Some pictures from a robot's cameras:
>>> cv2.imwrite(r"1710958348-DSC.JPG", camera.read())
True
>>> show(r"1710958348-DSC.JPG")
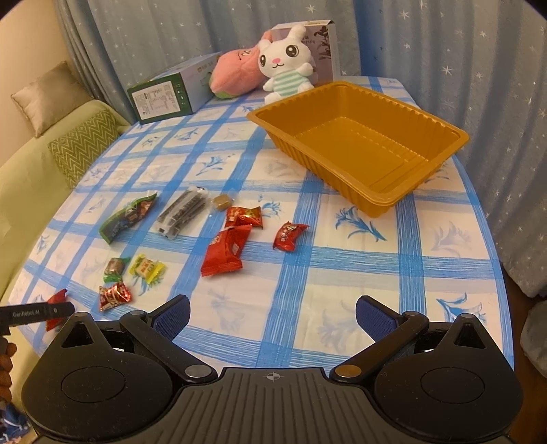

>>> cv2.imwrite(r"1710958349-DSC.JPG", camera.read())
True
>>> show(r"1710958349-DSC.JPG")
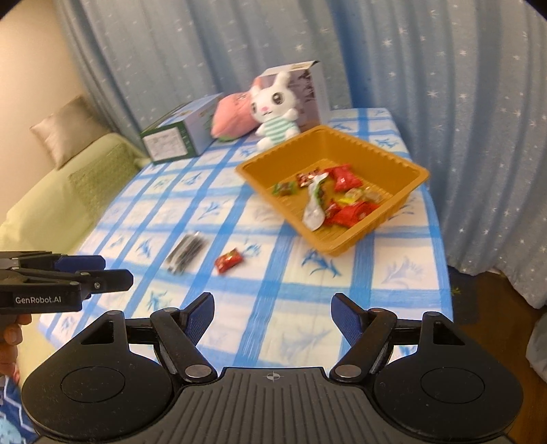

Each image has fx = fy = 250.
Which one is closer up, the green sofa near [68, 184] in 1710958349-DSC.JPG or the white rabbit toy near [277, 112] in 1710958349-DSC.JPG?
Looks like the white rabbit toy.

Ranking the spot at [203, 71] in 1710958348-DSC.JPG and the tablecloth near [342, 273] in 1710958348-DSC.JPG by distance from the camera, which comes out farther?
The spot at [203, 71] in 1710958348-DSC.JPG is the farther one.

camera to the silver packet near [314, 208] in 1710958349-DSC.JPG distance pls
Estimated at 15.4 in.

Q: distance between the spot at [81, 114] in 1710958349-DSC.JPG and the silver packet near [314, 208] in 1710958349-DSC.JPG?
Straight line: 69.3 in.

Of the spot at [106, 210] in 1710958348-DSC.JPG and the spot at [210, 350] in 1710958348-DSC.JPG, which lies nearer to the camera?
The spot at [210, 350] in 1710958348-DSC.JPG, I think.

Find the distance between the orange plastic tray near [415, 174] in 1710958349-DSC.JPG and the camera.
It's roughly 13.4 in from the lens.

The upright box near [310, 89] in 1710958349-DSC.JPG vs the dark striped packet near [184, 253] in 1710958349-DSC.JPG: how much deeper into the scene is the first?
Roughly 5.3 in farther from the camera.

